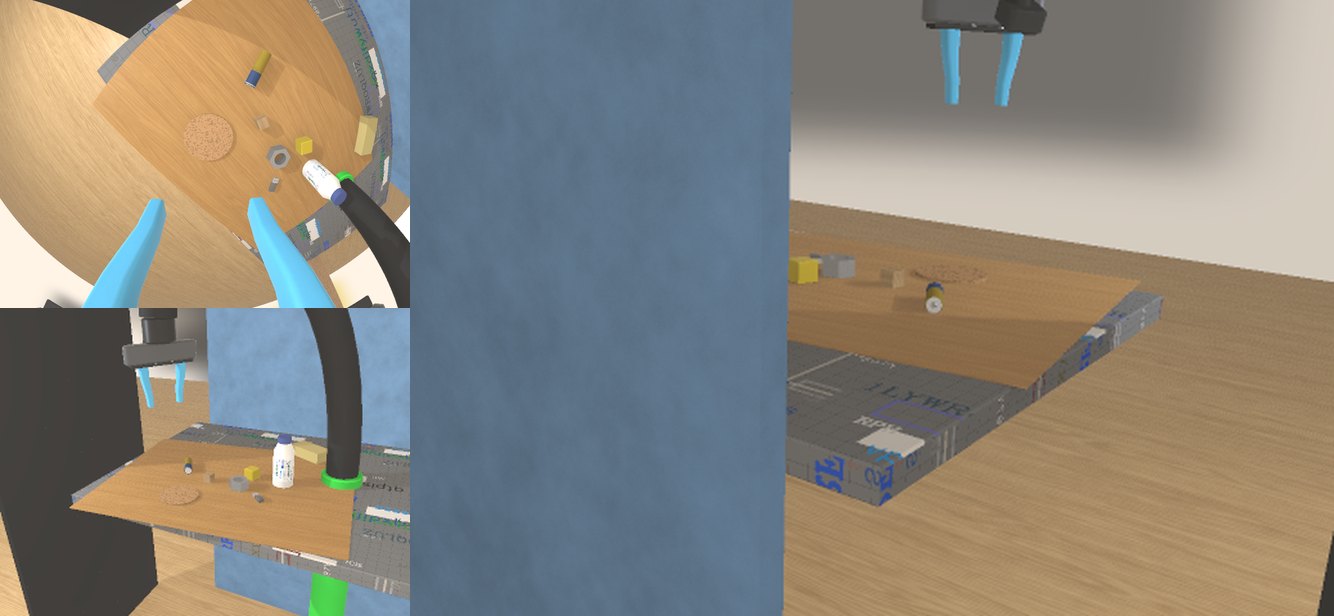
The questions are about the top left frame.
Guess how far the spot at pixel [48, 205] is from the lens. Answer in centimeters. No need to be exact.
148 centimetres, roughly.

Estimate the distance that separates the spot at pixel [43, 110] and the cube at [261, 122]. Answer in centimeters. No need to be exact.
It's about 176 centimetres.

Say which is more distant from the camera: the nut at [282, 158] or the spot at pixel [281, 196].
The spot at pixel [281, 196] is deeper.

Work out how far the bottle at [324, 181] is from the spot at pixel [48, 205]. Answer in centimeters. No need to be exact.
Looks like 264 centimetres.

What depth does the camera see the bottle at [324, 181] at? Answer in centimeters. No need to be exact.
About 25 centimetres from the camera.

